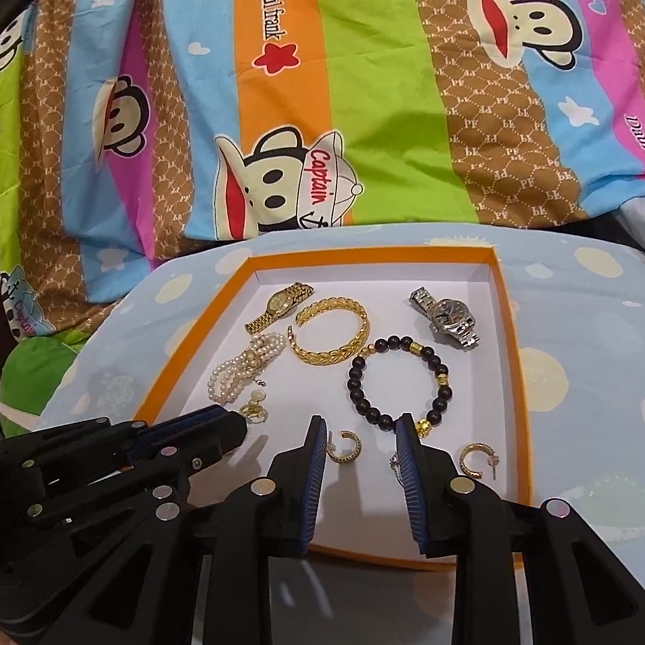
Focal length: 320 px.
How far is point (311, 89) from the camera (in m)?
0.332
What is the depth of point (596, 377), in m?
0.157
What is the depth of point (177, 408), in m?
0.190
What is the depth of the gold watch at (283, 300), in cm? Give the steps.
Actual size ~ 6.0 cm
Edges: (245, 329), (306, 284)
Size in pixels = sqrt((306 - 245)**2 + (329 - 284)**2) = 76 px
Distance = focal length * actual size / size in pixels = 320 * 6.0 / 76 = 25.3 cm
